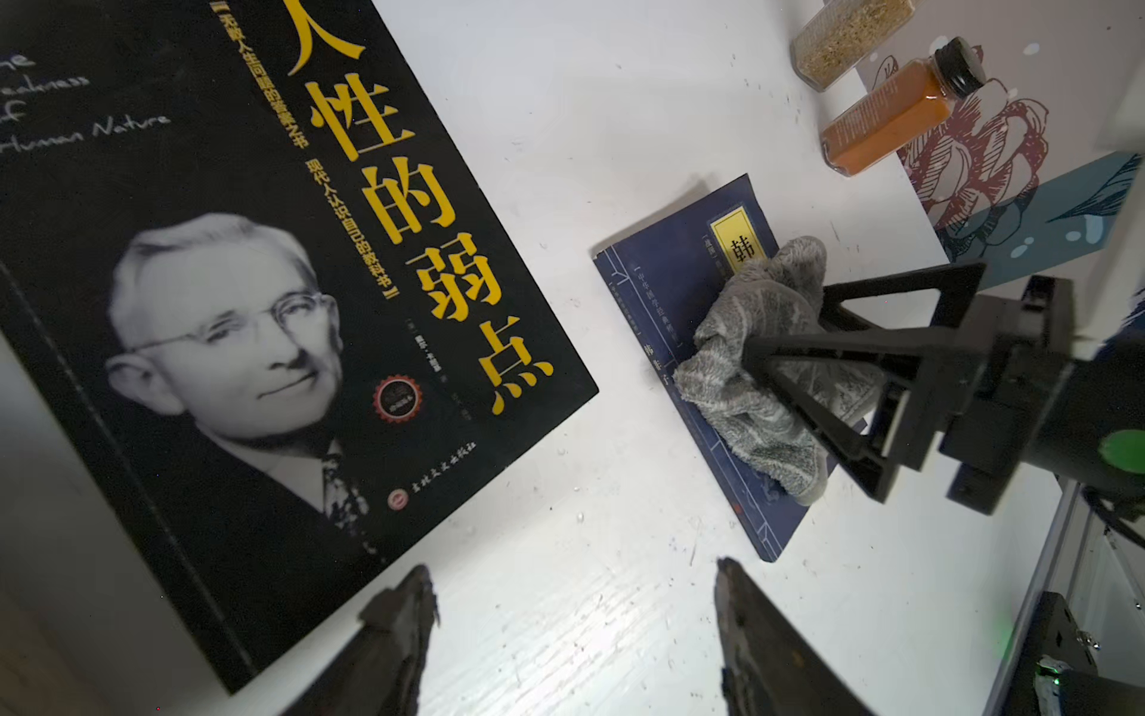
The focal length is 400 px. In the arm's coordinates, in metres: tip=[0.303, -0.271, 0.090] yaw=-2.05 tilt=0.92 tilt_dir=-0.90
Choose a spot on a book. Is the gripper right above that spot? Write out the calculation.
Book: at (280, 324)
Going straight down, the gripper lands at: (481, 551)
Error right in the picture ≈ -0.077 m
Error up in the picture ≈ 0.068 m
Picture right, in the arm's axes = (cos(yaw), sin(yaw)) = (cos(-2.05), sin(-2.05)) = (-0.461, -0.887)
Picture up, in the arm's axes = (-sin(yaw), cos(yaw)) = (0.887, -0.461)
Move = error right × picture right + error up × picture up = -0.077 × (-0.461, -0.887) + 0.068 × (0.887, -0.461) = (0.096, 0.037) m
New position = tip + move = (0.303, -0.271) + (0.096, 0.037) = (0.399, -0.234) m
Length of the move = √(0.096² + 0.037²) = 0.103 m
Lined up (within 0.02 m)? 0.103 ≥ 0.02, so no
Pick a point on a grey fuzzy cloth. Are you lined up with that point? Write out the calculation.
Grey fuzzy cloth: at (769, 302)
Going straight down, the gripper lands at: (481, 551)
Error right in the picture ≈ 0.128 m
Error up in the picture ≈ 0.107 m
Picture right, in the arm's axes = (cos(yaw), sin(yaw)) = (cos(-2.05), sin(-2.05)) = (-0.461, -0.887)
Picture up, in the arm's axes = (-sin(yaw), cos(yaw)) = (0.887, -0.461)
Move = error right × picture right + error up × picture up = 0.128 × (-0.461, -0.887) + 0.107 × (0.887, -0.461) = (0.036, -0.163) m
New position = tip + move = (0.303, -0.271) + (0.036, -0.163) = (0.339, -0.434) m
Length of the move = √(0.036² + (-0.163)²) = 0.167 m
Lined up (within 0.02 m)? 0.167 ≥ 0.02, so no
